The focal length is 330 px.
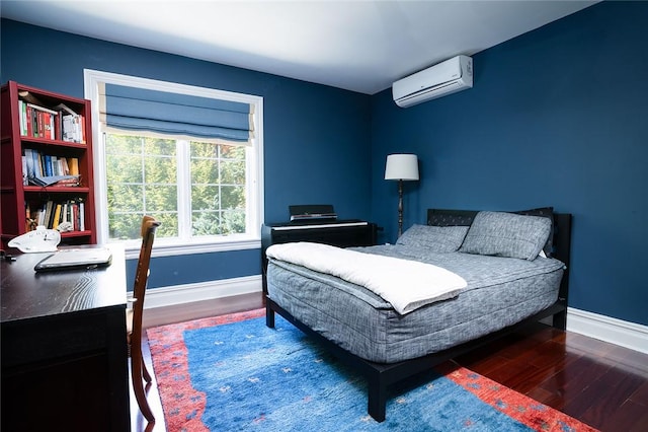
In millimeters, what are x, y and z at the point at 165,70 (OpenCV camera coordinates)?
(-1557, -1428, 3221)

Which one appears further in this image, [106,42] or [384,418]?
[106,42]

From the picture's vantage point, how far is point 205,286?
3.46 m

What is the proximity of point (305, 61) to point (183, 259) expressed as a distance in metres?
2.40

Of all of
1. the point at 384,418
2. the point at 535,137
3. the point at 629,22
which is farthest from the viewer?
the point at 535,137

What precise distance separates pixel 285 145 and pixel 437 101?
1818 mm

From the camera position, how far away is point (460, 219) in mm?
3354

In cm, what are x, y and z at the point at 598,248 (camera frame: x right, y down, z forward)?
(208, 25, 248)

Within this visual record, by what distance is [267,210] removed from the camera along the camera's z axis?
3852 millimetres

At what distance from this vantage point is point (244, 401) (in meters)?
1.70

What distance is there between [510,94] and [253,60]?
8.32ft

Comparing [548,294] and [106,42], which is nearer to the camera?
[548,294]

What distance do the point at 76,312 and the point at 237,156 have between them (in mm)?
3130

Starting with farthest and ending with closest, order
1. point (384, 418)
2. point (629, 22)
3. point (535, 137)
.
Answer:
point (535, 137) > point (629, 22) > point (384, 418)

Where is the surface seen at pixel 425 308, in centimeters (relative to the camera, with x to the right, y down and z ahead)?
(50, 46, 162)

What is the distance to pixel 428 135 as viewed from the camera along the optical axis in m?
3.82

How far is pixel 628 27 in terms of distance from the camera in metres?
2.30

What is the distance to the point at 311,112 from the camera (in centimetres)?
410

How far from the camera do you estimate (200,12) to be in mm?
2514

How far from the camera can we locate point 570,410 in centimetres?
162

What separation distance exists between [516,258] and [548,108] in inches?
52.1

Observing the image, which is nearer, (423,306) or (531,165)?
(423,306)

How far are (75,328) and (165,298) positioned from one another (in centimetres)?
270
